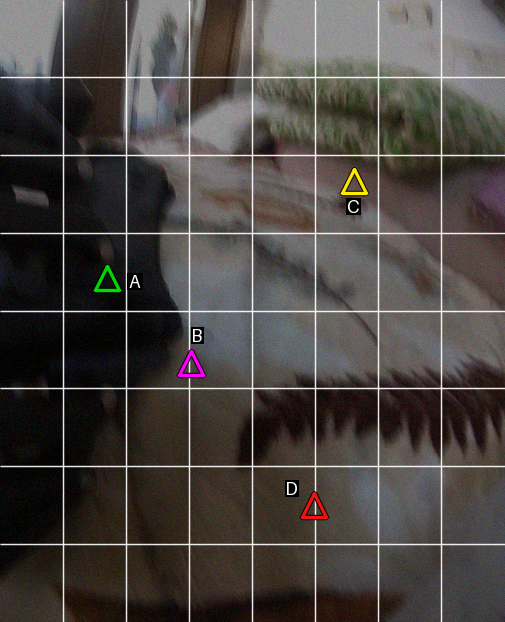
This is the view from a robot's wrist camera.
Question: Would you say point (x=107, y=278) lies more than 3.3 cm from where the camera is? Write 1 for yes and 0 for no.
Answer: 1

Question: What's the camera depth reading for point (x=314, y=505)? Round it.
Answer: 8 cm

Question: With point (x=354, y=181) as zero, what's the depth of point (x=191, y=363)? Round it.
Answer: -34 cm

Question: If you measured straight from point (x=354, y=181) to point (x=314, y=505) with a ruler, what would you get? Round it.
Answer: 52 cm

